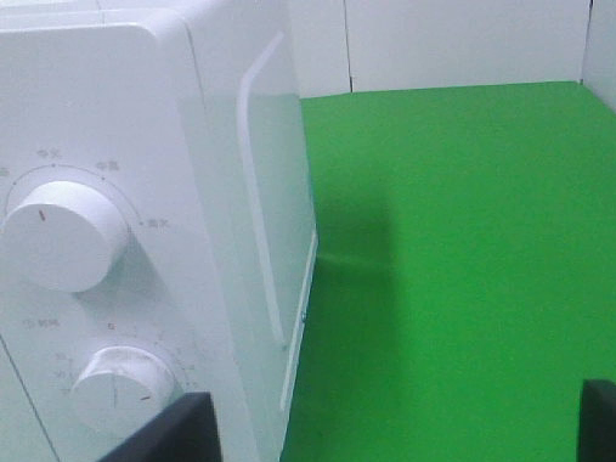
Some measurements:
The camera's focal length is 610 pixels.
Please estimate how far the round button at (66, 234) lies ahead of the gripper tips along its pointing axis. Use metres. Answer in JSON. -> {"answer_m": 0.102}
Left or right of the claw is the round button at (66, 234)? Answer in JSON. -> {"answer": "left"}
